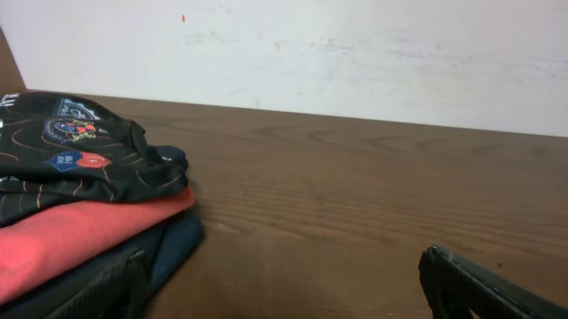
Prompt: L/R offset to the dark fabric at pixel (77,155) from the tips?
(A) left: 15.6 cm
(B) right: 15.6 cm
Response: (A) left: 15.6 cm

Prompt: What is the forward (approach-axis) distance from the jaw tips to the dark fabric at pixel (77,155)?
(A) 22.2 cm
(B) 12.2 cm
Response: (B) 12.2 cm

